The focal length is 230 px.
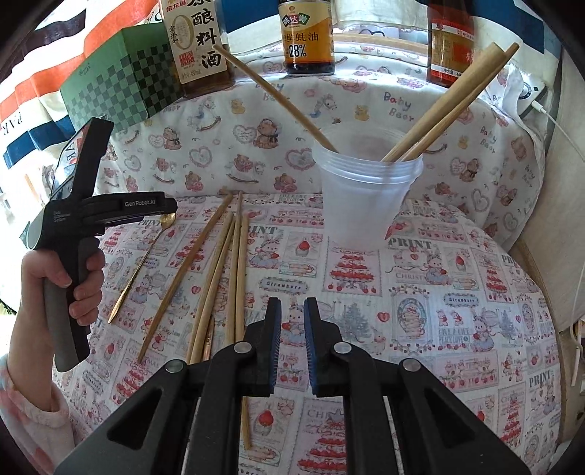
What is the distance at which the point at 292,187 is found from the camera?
286 millimetres

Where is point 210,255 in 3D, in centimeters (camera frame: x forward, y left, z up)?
(23.5, 9.0, -1.0)

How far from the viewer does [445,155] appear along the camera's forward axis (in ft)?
0.683

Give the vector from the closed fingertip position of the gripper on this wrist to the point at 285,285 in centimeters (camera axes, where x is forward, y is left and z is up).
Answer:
(7.3, 0.7, 0.0)

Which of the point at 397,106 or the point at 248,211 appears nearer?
the point at 397,106

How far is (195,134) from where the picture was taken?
0.236 m

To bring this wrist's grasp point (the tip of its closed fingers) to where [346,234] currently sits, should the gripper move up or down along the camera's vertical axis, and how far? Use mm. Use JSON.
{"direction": "up", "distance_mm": 48}

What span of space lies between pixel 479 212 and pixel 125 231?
53.2 centimetres

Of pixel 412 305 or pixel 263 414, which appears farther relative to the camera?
pixel 412 305

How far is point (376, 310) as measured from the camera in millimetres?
177

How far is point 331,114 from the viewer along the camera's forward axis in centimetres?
20.4

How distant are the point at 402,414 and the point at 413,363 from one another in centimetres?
2.0

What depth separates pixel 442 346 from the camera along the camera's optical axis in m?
0.144

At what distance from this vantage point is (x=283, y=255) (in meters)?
0.226

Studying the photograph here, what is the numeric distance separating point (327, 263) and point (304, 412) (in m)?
0.136

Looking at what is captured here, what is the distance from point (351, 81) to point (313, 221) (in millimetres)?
163

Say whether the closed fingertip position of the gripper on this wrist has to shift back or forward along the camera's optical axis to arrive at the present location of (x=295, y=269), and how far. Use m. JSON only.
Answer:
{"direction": "forward", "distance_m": 0.085}

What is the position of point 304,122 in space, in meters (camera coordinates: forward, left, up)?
(0.153, -0.009, 0.095)

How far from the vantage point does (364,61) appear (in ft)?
0.731

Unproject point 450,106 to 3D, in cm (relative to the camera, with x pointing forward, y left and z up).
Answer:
(6.7, -7.1, 6.3)

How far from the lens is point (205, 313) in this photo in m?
0.181

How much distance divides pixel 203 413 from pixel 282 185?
270 mm

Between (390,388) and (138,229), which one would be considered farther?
(138,229)

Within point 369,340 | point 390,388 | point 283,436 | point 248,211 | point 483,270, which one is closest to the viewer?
point 390,388

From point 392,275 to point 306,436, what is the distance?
6.25 inches

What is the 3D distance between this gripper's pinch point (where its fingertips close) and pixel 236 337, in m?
0.070

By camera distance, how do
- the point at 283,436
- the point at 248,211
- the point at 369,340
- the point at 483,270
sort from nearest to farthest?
the point at 283,436
the point at 369,340
the point at 483,270
the point at 248,211
